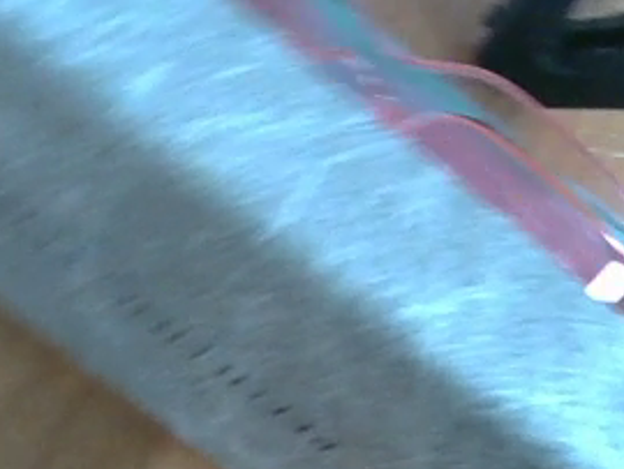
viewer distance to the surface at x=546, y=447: 84 millimeters.
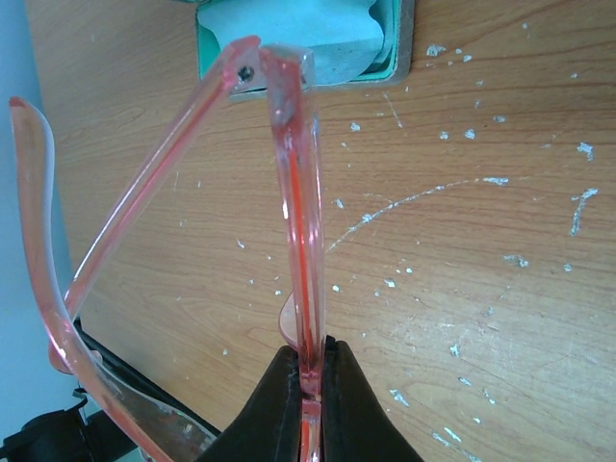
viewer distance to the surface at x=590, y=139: 145 millimeters.
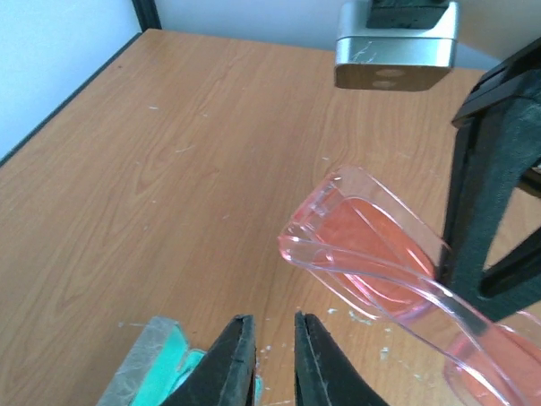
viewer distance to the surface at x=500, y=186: 115 millimeters.
